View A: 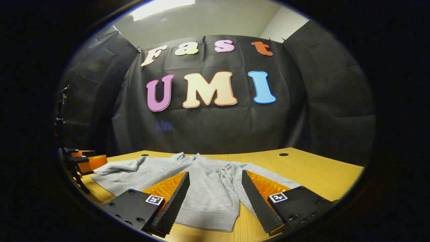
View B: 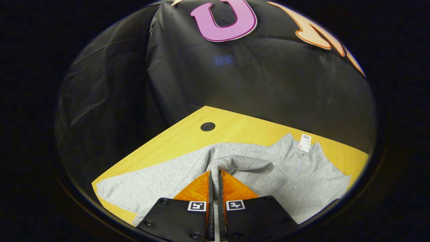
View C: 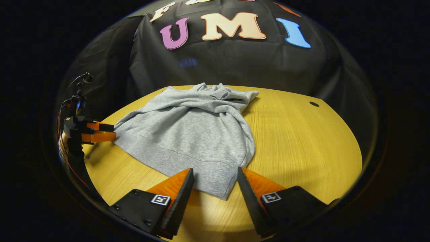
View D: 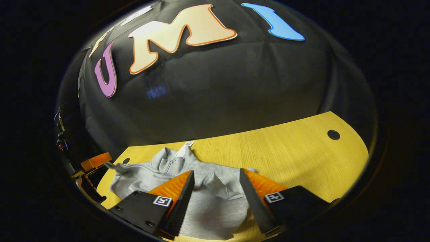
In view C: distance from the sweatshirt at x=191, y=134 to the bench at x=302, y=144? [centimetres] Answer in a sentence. The segment joining the sweatshirt at x=191, y=134 and the bench at x=302, y=144 has a length of 26.0 cm.
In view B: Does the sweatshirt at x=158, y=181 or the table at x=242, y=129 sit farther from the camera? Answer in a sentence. Measured from the camera, the farther of the sweatshirt at x=158, y=181 and the table at x=242, y=129 is the table.
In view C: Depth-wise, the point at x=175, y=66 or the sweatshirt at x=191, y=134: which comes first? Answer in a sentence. Comparing how far the point at x=175, y=66 and the sweatshirt at x=191, y=134 are from the camera, the nearer is the sweatshirt at x=191, y=134.
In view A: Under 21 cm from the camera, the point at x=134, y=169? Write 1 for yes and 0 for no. 0
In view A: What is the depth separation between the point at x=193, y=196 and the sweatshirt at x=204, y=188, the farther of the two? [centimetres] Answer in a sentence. Relative to the point at x=193, y=196, the sweatshirt at x=204, y=188 is further back by 3.7 cm.
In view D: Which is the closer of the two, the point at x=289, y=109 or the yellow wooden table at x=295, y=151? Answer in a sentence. Weighing the point at x=289, y=109 against the yellow wooden table at x=295, y=151 for camera distance, the nearer is the yellow wooden table at x=295, y=151.
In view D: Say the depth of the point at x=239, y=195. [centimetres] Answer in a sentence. Relative to the camera, the point at x=239, y=195 sits at a depth of 15.5 cm.
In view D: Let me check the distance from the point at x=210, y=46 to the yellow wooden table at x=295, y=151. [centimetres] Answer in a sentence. The vector from the point at x=210, y=46 to the yellow wooden table at x=295, y=151 has a length of 42.1 cm.
